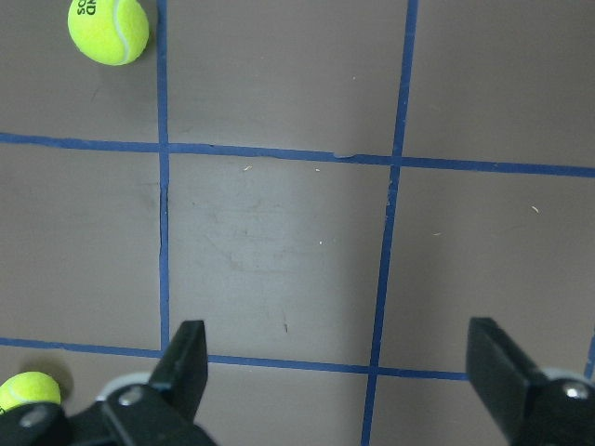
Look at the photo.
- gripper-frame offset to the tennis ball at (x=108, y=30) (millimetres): 182 left, 153 up, 238 forward
